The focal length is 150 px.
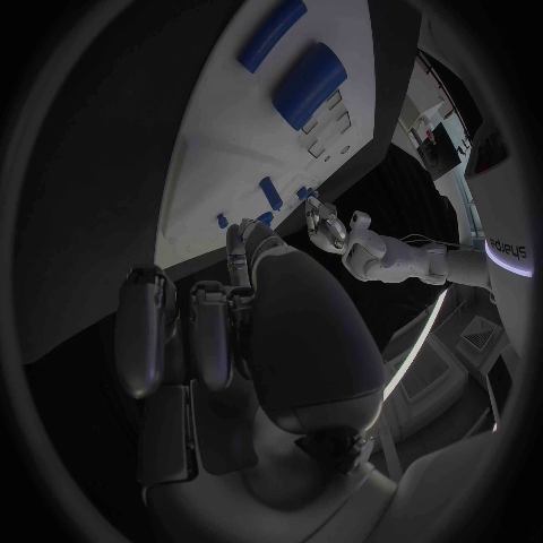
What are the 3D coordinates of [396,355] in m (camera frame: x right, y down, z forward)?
(2.064, 1.093, 1.769)

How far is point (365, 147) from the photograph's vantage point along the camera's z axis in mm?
321

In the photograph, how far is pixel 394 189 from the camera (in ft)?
3.300

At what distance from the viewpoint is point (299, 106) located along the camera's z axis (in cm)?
9.5

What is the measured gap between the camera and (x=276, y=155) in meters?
0.183

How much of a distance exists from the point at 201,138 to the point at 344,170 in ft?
1.449

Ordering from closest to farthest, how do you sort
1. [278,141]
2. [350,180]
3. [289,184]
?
[278,141] → [289,184] → [350,180]

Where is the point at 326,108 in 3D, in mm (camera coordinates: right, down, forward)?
(67, -147, 127)

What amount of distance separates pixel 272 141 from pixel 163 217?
5.63 inches

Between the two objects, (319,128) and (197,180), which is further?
(319,128)

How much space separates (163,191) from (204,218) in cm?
6.3

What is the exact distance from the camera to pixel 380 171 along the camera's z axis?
1.004 metres

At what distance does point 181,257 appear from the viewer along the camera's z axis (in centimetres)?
26.1

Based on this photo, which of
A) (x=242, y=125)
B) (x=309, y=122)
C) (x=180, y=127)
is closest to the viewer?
(x=180, y=127)

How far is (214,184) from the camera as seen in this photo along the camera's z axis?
0.477 ft

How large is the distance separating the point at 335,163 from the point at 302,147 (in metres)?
0.154

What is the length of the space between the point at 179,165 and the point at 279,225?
45.6cm

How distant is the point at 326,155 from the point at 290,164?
8.3 centimetres

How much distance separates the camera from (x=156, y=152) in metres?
0.092

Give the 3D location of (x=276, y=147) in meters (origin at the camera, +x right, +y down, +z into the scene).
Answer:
(0.012, -0.124, 0.170)

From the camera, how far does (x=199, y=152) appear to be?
0.101 meters

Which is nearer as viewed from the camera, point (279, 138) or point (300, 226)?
point (279, 138)

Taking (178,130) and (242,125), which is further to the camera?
(242,125)
